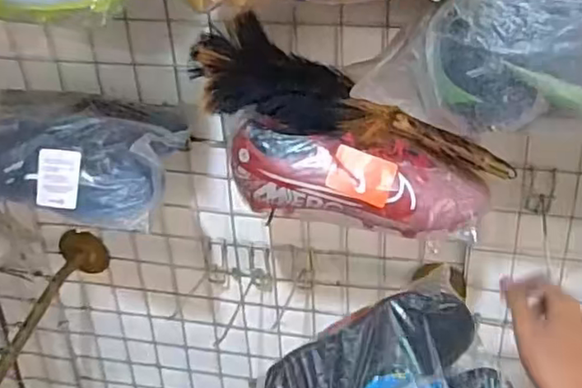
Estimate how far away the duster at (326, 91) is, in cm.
56.0
